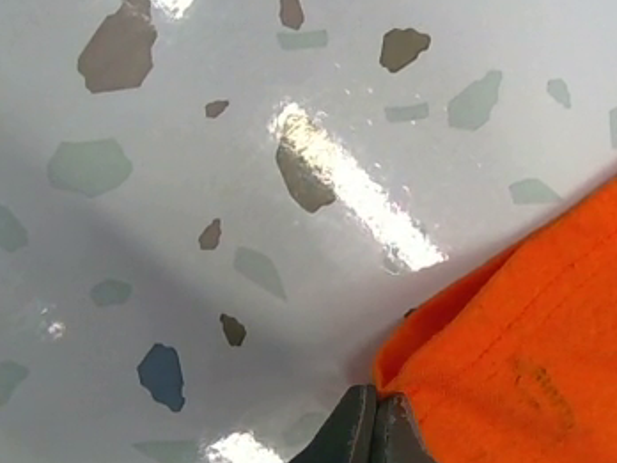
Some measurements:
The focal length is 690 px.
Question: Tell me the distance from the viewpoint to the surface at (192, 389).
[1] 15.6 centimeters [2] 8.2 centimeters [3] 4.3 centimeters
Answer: 1

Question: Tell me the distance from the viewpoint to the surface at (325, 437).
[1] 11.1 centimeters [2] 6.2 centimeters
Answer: 1

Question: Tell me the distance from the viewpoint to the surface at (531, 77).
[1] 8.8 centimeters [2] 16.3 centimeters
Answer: 2

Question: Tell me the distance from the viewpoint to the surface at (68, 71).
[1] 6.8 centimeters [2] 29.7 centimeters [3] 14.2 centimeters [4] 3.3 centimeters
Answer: 3

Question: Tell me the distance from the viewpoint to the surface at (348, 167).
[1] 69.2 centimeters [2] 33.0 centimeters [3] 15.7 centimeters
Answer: 3

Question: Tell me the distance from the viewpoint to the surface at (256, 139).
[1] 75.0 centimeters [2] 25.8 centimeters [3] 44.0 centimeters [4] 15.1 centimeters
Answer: 4

